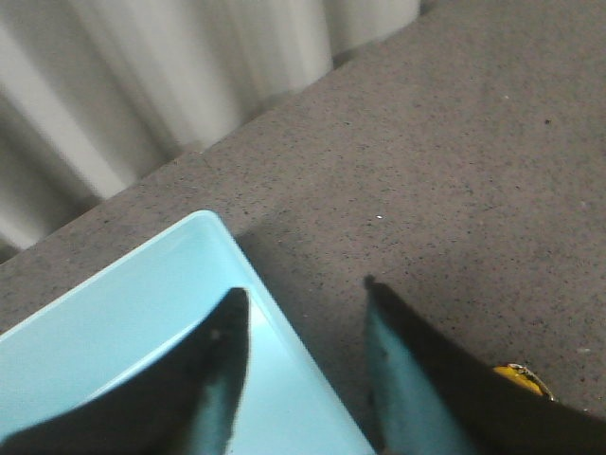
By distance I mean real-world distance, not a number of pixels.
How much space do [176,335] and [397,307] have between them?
30.4 centimetres

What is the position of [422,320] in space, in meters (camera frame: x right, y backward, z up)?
(0.024, -0.093, -0.022)

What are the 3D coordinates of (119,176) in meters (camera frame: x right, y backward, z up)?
(-0.189, -0.482, 0.033)

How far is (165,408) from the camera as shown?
61 millimetres

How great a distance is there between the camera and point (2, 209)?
16.84 inches

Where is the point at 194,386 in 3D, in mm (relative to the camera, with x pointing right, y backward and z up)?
(-16, -67, -25)

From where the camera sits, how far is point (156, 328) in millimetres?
351

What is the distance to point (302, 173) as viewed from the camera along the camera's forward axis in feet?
1.46

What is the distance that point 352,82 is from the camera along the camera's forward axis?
508 millimetres

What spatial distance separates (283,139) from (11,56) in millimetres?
238

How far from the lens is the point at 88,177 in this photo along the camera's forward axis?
1.541 feet

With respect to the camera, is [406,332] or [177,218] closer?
[406,332]

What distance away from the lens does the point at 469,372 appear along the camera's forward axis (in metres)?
0.07

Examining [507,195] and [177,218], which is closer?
[507,195]

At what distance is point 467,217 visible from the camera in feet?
1.26

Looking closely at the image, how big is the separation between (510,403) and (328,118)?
0.44m

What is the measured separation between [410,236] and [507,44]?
0.26 meters

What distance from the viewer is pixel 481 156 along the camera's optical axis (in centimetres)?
41.7

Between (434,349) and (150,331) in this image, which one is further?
(150,331)

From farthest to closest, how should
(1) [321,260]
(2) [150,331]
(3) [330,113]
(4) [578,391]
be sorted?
1. (3) [330,113]
2. (1) [321,260]
3. (2) [150,331]
4. (4) [578,391]

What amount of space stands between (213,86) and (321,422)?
0.34 m

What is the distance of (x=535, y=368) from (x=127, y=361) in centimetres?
28.9

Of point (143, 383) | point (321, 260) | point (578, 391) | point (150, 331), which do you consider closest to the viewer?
point (143, 383)
